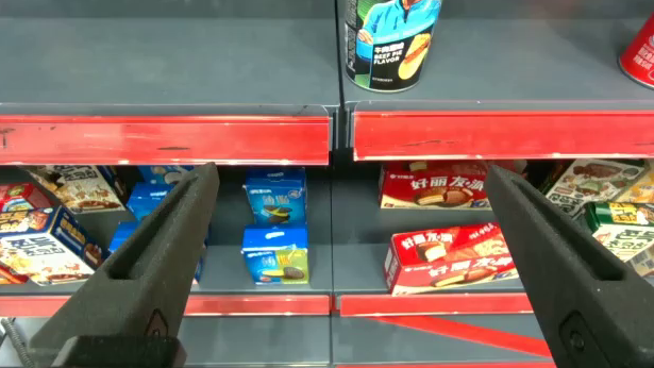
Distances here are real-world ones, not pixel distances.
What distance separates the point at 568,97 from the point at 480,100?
0.08m

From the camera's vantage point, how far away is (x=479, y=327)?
81.9 cm

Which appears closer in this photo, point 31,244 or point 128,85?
point 128,85

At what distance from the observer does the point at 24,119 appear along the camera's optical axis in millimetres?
273

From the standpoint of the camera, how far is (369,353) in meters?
0.77

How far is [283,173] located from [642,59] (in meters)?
0.45

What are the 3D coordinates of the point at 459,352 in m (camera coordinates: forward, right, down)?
(0.784, 0.301, 0.381)

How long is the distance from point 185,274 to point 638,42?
1.283 ft

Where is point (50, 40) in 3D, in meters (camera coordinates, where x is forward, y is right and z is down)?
(0.334, -0.264, -0.137)

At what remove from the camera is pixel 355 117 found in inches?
11.24

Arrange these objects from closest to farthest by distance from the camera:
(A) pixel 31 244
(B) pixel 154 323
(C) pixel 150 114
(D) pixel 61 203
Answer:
(B) pixel 154 323 → (C) pixel 150 114 → (A) pixel 31 244 → (D) pixel 61 203

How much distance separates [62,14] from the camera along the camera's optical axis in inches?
14.30

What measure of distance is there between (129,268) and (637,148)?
0.39 metres

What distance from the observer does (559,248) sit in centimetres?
8.5

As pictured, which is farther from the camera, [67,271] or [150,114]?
[67,271]

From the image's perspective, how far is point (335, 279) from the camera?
1.989ft

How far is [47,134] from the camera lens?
0.28 meters
